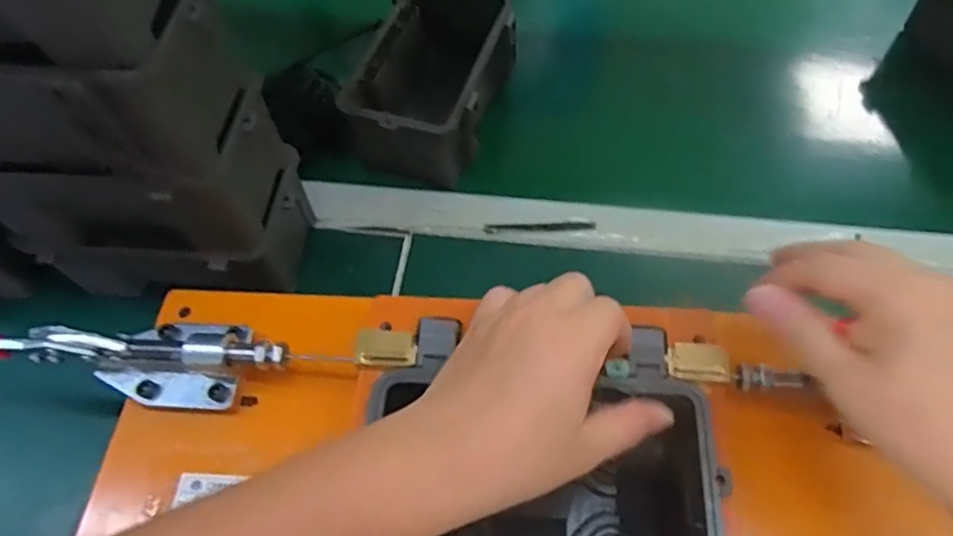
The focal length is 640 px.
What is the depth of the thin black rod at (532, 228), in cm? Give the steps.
Edge pixels: (483, 229), (595, 225)
Physical size: about 9.2 cm
Apparent size = sqrt((595 - 483)^2 + (229 - 225)^2) = 112 px
Depth = focal length * physical size / apparent size = 640 * 9.2 / 112 = 52.6 cm
